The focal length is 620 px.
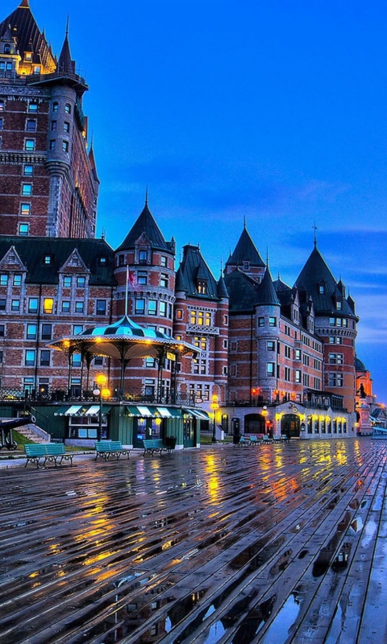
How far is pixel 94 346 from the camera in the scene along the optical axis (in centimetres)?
4778

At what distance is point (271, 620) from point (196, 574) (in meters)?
1.93

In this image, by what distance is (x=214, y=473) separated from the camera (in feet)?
76.8

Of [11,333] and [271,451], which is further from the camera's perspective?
[11,333]

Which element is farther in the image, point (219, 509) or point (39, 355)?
point (39, 355)

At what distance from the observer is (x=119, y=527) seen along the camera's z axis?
11367 millimetres

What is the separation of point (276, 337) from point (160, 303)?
20278 mm

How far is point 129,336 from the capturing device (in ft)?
132

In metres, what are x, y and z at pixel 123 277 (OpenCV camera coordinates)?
(-7.28, -4.67, 64.31)

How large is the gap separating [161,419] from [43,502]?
30.1 m

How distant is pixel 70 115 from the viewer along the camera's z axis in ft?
255

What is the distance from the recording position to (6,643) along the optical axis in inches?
223

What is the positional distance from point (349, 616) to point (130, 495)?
10.4 metres

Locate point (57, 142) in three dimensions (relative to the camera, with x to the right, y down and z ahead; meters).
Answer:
(-16.71, -22.16, 75.75)

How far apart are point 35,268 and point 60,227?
40.1 ft

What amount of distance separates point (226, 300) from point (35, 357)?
25.9m

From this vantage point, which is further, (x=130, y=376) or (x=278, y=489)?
(x=130, y=376)

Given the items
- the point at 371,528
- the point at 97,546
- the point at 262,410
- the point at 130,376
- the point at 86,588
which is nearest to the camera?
the point at 86,588

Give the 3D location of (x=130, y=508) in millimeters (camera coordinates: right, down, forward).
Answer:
(-1421, 4191, 13828)

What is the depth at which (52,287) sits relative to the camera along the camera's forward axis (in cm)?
6500

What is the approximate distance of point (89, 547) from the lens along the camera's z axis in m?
9.65

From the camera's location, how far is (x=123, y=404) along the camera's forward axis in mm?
40844

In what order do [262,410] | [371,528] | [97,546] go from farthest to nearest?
[262,410], [371,528], [97,546]
